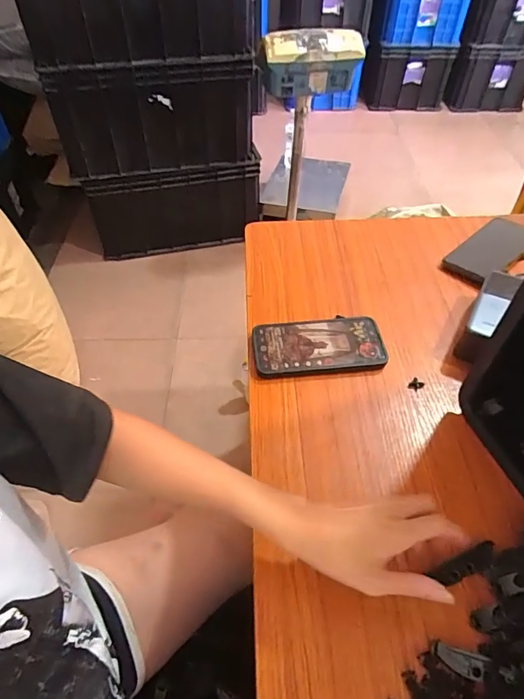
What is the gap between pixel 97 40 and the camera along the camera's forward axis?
1.258 metres

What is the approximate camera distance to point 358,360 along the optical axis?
0.542m

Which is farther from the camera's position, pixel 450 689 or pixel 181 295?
pixel 181 295

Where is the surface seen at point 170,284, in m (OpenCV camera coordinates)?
(-0.341, -0.240, 1.663)

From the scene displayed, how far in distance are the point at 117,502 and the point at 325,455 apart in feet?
2.368

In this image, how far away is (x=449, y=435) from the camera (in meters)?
0.482

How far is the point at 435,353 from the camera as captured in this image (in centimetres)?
56.7

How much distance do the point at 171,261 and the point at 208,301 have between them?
0.290 metres

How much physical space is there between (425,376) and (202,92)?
1.235m

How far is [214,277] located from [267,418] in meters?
1.199

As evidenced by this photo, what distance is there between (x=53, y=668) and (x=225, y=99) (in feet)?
4.923

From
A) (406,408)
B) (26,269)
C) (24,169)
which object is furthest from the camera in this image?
(24,169)

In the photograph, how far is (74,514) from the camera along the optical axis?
0.999m

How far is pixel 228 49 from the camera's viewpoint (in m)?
1.325

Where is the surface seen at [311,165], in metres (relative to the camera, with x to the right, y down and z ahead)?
(0.219, -0.809, 1.996)

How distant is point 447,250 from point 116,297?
4.125ft

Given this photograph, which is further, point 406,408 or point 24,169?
point 24,169

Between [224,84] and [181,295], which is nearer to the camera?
[224,84]

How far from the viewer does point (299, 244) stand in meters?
0.699

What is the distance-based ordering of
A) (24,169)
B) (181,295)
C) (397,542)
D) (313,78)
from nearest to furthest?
(397,542) < (313,78) < (181,295) < (24,169)

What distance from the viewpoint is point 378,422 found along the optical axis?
1.632ft

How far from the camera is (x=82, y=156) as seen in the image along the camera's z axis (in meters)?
1.431

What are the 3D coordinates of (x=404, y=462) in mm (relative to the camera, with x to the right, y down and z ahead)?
(152, 120, 467)
